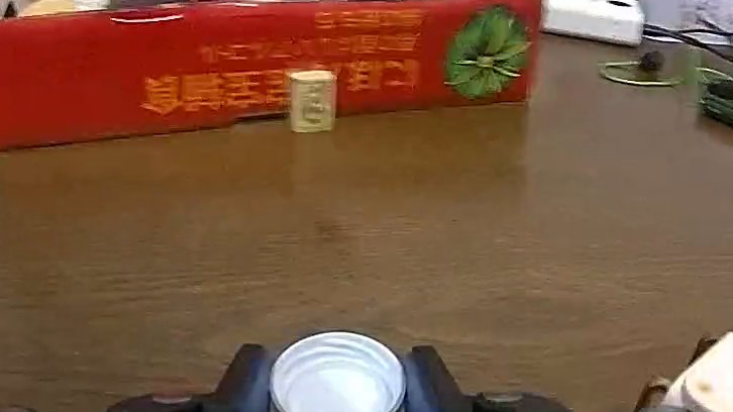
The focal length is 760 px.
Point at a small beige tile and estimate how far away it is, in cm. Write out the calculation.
Location: (313, 102)
Edges: (312, 70), (312, 132)
Apparent size = 132 - 70 = 62 px
Physical size ~ 3.4 cm
Depth = focal length * physical size / apparent size = 760 * 3.4 / 62 = 41.7 cm
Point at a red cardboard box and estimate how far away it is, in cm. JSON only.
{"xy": [257, 70], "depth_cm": 39.6}
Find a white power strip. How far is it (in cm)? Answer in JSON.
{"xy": [591, 14], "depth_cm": 59.4}
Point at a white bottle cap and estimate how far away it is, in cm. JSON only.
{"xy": [338, 385], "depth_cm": 13.9}
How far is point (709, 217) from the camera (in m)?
0.35
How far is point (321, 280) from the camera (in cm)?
28.9
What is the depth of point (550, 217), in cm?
34.2
